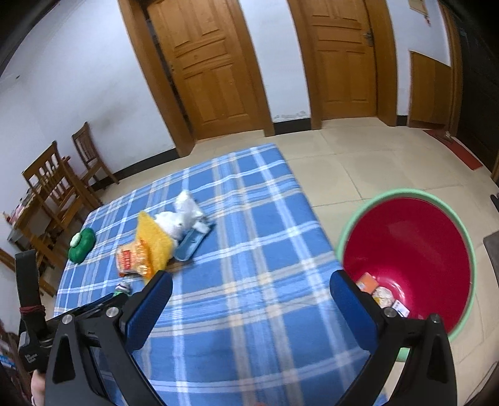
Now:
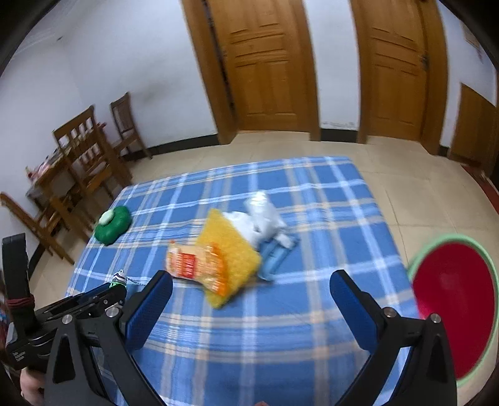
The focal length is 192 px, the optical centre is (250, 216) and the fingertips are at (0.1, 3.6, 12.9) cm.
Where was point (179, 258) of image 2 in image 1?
[122, 255]
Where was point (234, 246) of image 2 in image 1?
[154, 236]
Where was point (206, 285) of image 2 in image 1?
[139, 272]
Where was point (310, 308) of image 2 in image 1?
[224, 281]
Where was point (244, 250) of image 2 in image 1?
[160, 238]
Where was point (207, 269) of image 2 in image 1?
[137, 258]
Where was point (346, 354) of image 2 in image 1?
[261, 320]
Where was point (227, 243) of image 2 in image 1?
[150, 235]
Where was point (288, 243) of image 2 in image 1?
[204, 228]
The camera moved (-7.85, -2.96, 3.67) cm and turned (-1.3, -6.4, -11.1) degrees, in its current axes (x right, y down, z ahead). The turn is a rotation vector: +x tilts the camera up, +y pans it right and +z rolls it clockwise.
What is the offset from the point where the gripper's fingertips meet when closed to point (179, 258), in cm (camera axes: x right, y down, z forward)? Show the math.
Same point in image 1: (122, 255)
Lens distortion: too large to triangulate
Depth ≈ 19.9 cm
Right of the camera ≈ -7.8 cm
Down from the camera ≈ 4.6 cm
From the fingertips = (right, down, depth) - fingertips = (-7.8, 4.6, 19.9) - (0.1, 3.6, 12.9) = (-7.9, 1.0, 7.0) cm
Is that point where the fingertips would close? no
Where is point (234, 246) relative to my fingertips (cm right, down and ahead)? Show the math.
Same point in image 1: (154, 236)
Lens distortion: too large to triangulate
Depth ≈ 18.4 cm
Right of the camera = (x - centre x) · depth / focal length = (234 - 250) · 18.4 / 192 = -1.5 cm
Down from the camera = (y - centre y) · depth / focal length = (246 - 216) · 18.4 / 192 = 2.9 cm
From the fingertips = (right, down, depth) - fingertips = (-1.5, 2.9, 18.4) - (0.1, 3.6, 12.9) = (-1.6, -0.7, 5.5) cm
Is that point where the fingertips would close? no
